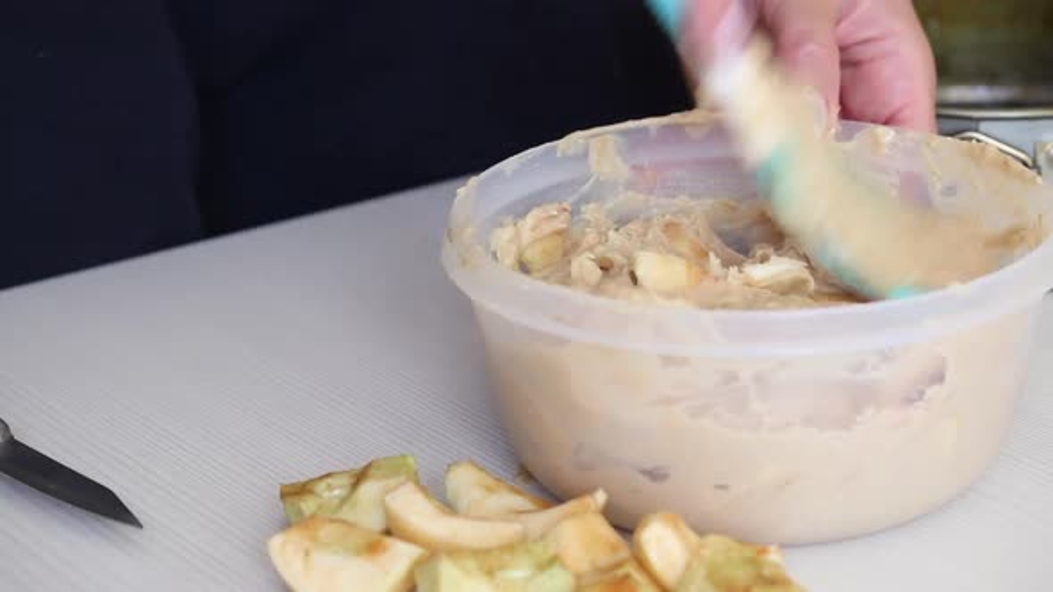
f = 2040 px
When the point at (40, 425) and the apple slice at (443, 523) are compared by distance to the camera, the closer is the apple slice at (443, 523).
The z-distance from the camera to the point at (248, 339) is 99.4 cm.
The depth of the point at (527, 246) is 90.2 cm.
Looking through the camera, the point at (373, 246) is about 111.6 cm away.
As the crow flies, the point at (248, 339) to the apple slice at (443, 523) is 26.5 cm.
